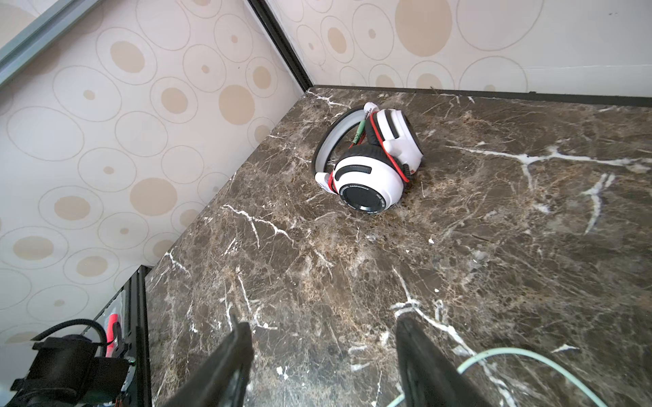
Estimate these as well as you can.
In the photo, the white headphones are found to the right of the gripper.
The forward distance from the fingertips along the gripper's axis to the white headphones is 203 millimeters.
